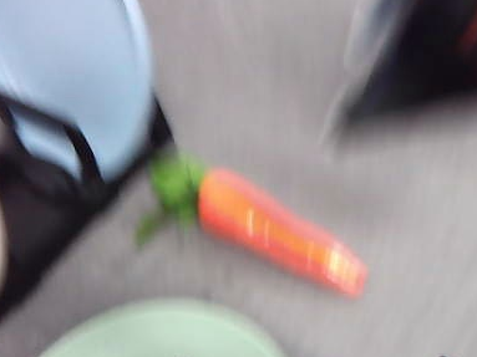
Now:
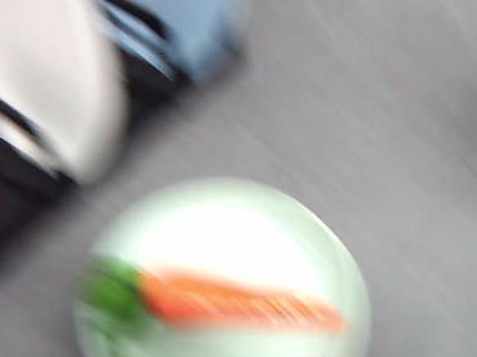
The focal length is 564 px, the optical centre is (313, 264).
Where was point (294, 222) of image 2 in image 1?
[232, 335]
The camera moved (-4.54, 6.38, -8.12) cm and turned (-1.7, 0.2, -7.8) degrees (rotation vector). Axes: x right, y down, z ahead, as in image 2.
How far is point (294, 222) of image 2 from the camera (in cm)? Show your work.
Match in image 1: (232, 335)
Lens distortion: small
With the camera's turn undone = (232, 335) rotated by (1.7, -0.2, 7.8) degrees = (223, 306)
Shift in y = 306 − 222 = 84 px
Pixels from centre = 306 − 264 = 42 px
Depth = (focal length × move down − pixels from centre × move ahead) ÷ shift = (564 × 6.38 − 42 × (-8.12)) ÷ 84 = (3598.32 − (-341.04)) ÷ 84 = 3939.36 ÷ 84 = 46.9 cm
